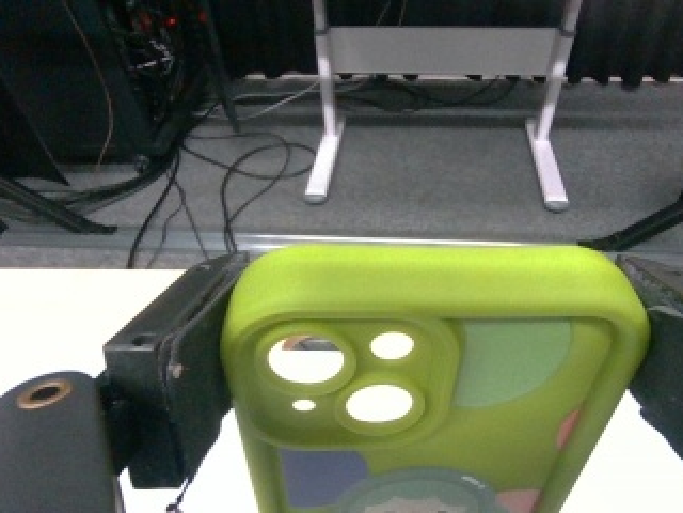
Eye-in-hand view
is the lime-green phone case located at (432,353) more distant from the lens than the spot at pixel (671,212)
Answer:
no
